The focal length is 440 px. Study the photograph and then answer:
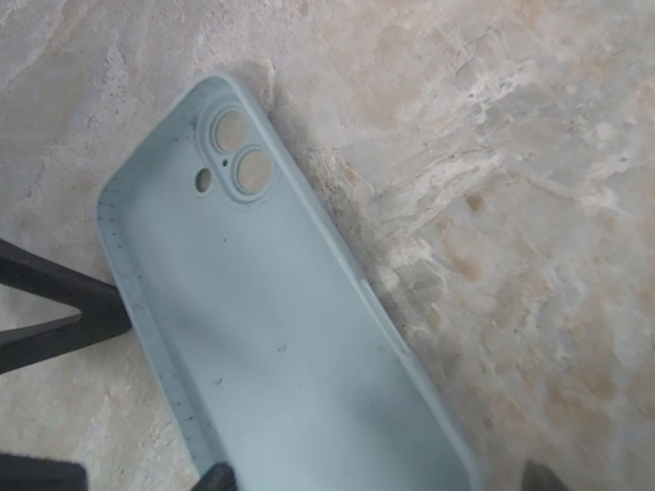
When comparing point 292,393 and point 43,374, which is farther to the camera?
point 43,374

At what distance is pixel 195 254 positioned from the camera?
15.8cm

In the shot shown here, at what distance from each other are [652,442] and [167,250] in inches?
6.08

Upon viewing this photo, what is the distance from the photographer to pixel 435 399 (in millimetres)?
114

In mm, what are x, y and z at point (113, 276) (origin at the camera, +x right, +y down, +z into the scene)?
(-73, 10, 163)

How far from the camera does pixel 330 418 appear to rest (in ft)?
0.42

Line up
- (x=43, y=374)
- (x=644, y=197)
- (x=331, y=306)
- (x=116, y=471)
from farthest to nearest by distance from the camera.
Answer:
(x=43, y=374), (x=116, y=471), (x=331, y=306), (x=644, y=197)

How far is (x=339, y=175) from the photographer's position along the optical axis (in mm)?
138

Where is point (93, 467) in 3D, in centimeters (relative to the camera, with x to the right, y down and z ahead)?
(-8.2, 7.4, 16.8)

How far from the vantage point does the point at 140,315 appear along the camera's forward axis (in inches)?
6.35

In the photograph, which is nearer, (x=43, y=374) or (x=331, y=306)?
(x=331, y=306)

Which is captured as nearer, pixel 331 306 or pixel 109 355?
pixel 331 306

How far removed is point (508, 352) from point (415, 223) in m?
0.04

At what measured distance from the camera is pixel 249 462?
5.48 inches

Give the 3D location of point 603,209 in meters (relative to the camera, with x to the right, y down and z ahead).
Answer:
(0.070, -0.009, 0.103)

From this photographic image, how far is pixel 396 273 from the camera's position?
0.13 metres

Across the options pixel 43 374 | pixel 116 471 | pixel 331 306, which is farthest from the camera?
pixel 43 374

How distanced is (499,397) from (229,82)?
126mm

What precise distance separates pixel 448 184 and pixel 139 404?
127 millimetres

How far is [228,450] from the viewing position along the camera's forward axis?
0.14 metres

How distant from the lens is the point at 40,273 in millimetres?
152

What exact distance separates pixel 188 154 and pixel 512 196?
11.2 centimetres

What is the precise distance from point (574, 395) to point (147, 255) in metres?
0.14
